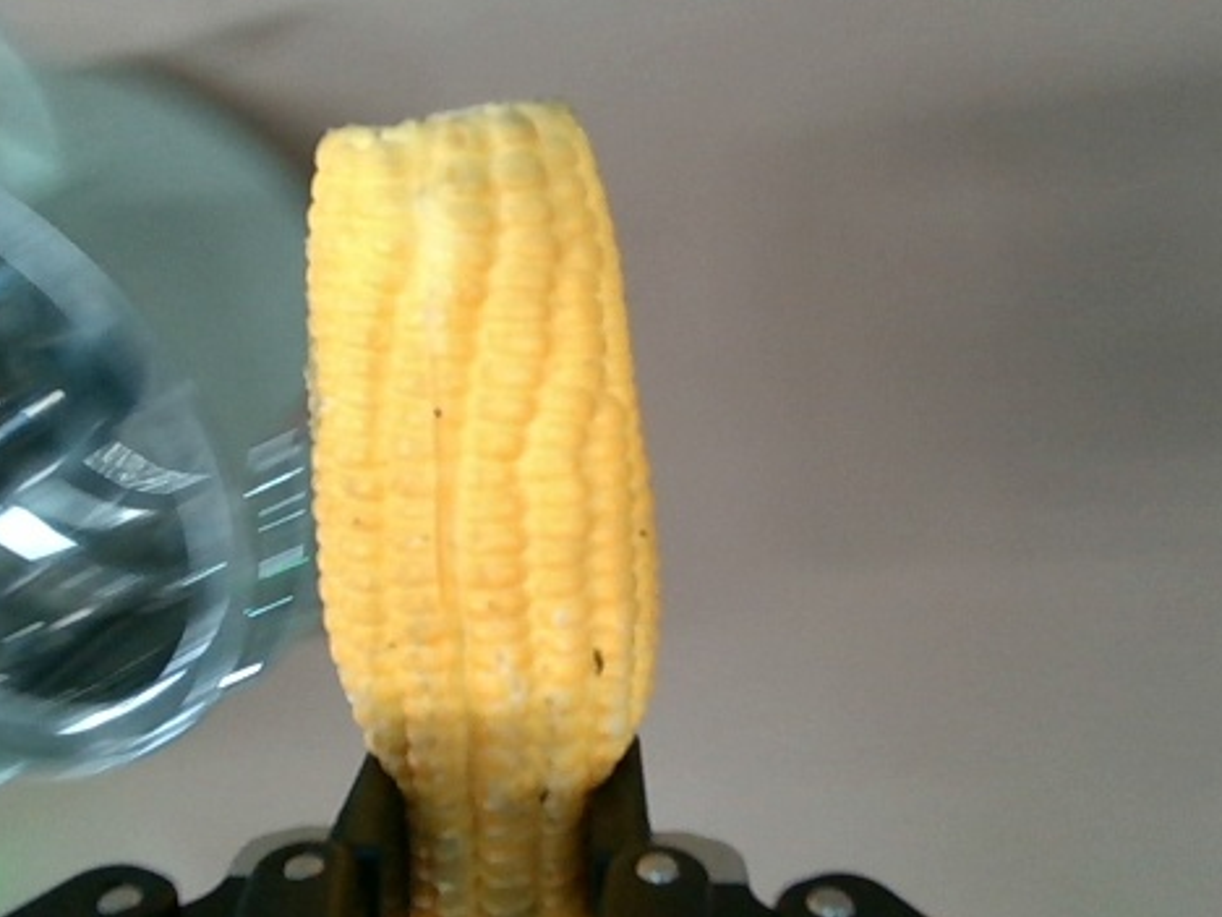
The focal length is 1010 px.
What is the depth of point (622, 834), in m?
0.127
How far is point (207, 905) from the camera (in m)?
0.118
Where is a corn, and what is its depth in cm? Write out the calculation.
Pixel: (486, 563)
Opposite edges: (323, 592), (656, 563)
Apparent span = √((656 - 323)² + (592 - 563)²) = 334 px
True span ≈ 4.4 cm
Distance = focal length × true span / apparent span = 1010 × 4.4 / 334 = 13.3 cm
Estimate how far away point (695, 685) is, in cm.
46.2
